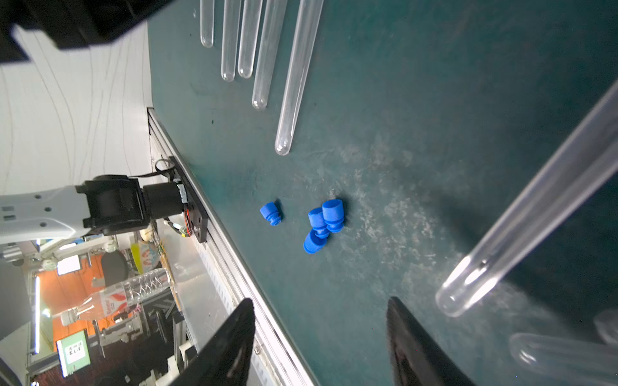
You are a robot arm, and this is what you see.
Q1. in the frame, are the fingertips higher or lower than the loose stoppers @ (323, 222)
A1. lower

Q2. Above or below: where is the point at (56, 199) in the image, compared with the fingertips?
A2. above

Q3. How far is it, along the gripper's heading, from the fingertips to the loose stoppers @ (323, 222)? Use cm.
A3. 7.5 cm

